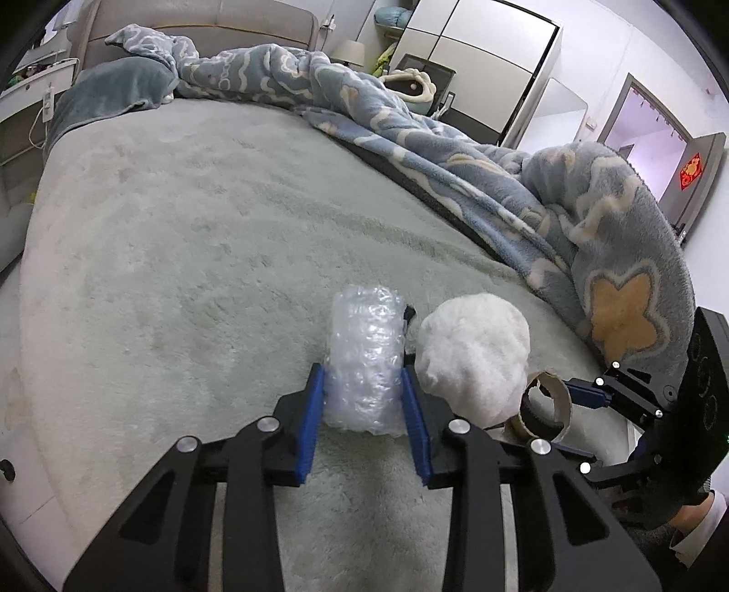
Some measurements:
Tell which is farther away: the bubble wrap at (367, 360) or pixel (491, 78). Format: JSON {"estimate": "pixel (491, 78)"}
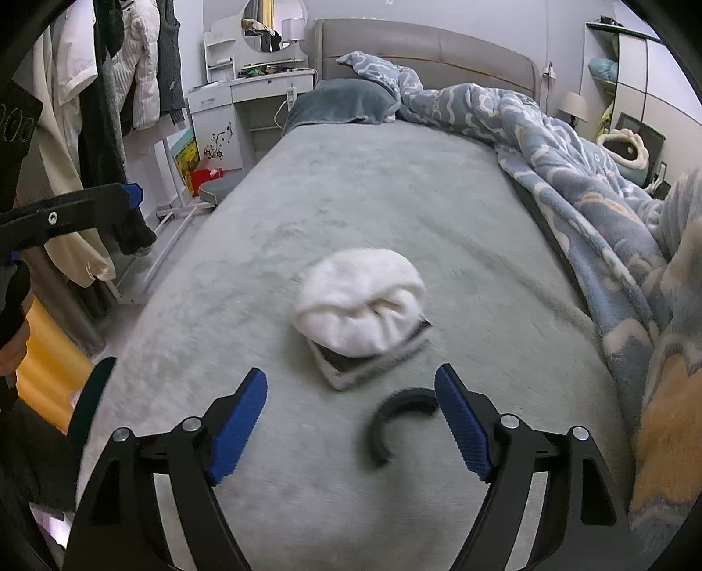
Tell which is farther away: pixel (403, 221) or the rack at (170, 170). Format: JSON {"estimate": "rack at (170, 170)"}
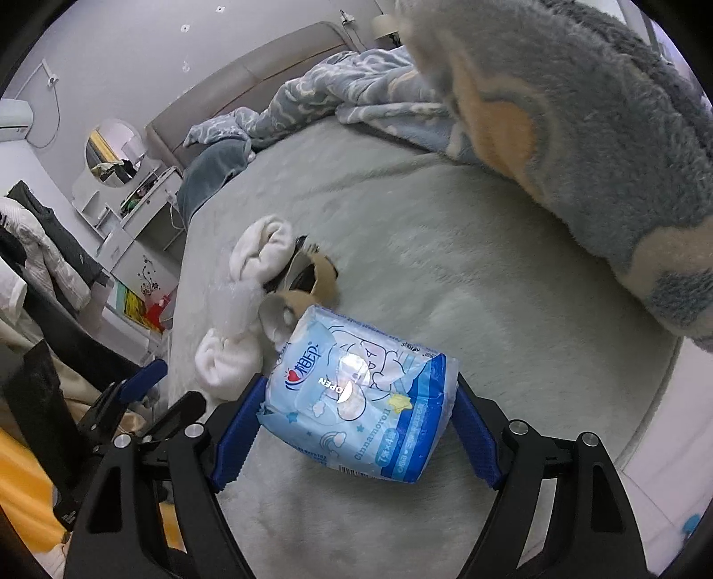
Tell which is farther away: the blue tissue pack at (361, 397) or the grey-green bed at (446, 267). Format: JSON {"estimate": "grey-green bed"}
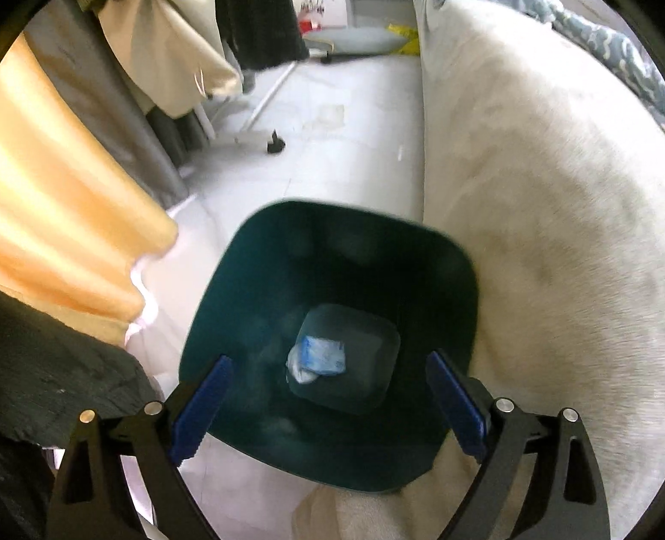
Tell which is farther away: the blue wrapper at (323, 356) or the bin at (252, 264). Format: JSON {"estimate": "blue wrapper"}
